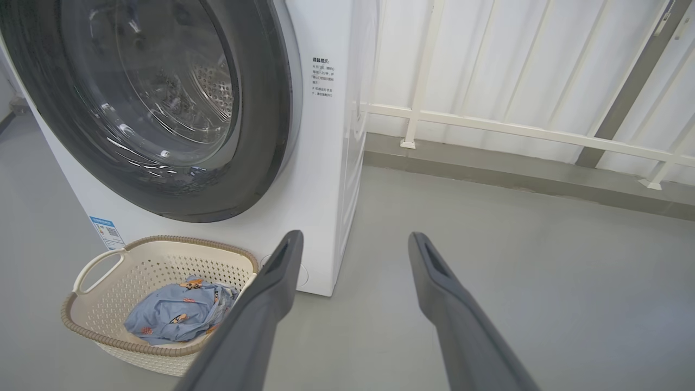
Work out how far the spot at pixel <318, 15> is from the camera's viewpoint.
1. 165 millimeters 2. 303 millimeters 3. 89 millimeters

2.

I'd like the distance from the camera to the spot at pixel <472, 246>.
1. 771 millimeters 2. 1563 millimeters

1.

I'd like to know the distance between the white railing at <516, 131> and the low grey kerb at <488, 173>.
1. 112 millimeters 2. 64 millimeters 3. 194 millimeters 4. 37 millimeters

3.

